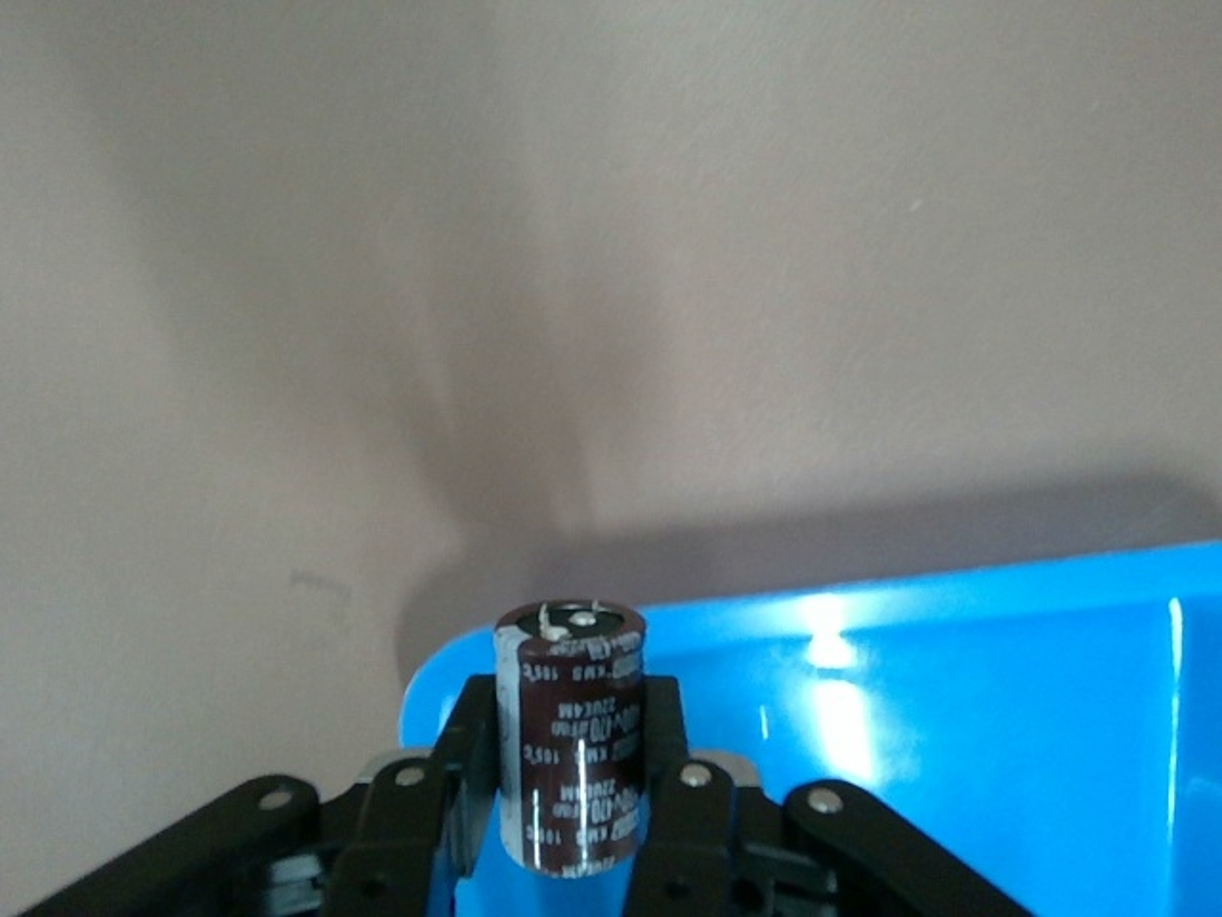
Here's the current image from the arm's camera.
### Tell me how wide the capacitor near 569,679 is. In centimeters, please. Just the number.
2.6

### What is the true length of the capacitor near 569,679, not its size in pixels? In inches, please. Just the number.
2.0

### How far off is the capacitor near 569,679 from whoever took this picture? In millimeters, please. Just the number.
134

